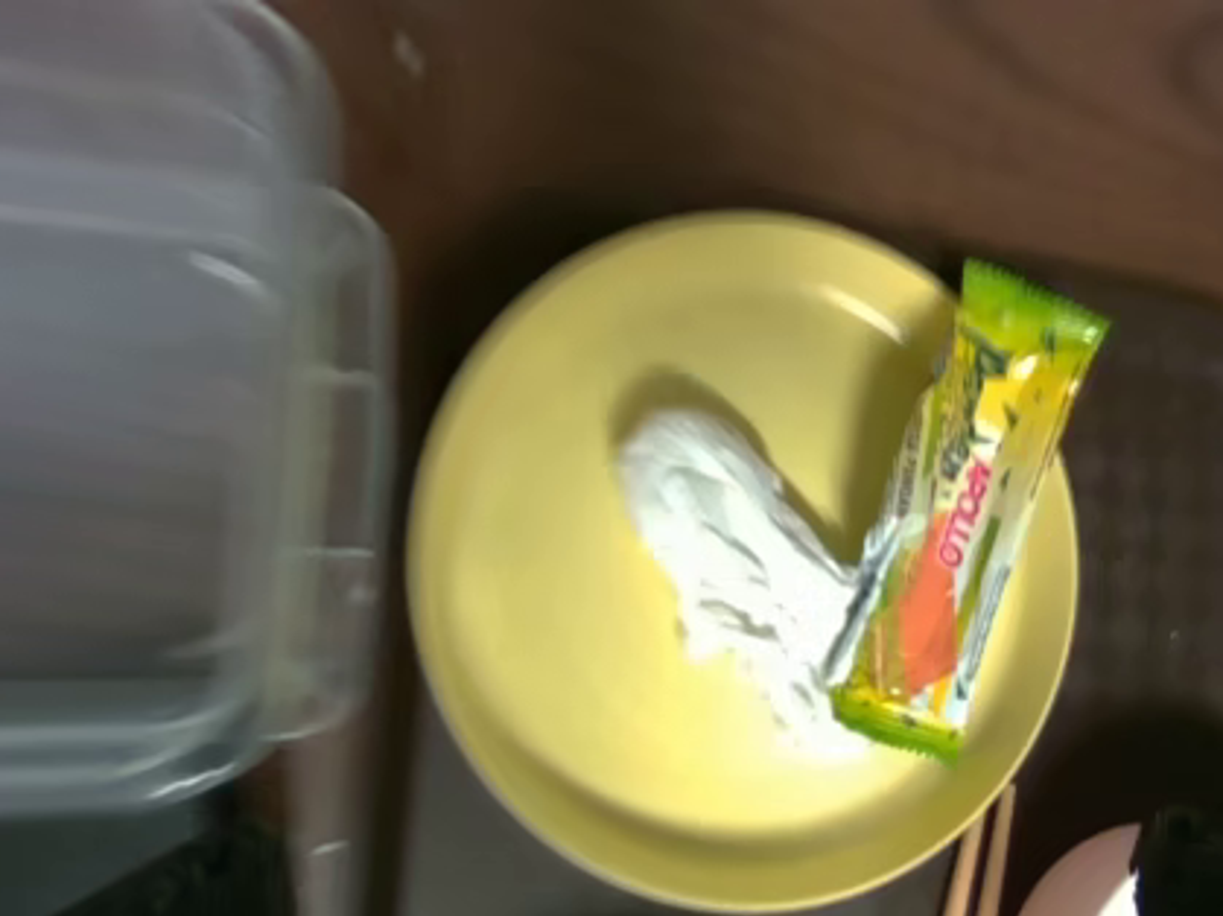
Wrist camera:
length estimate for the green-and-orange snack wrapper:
132 millimetres
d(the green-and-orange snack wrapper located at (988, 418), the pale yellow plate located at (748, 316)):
72 millimetres
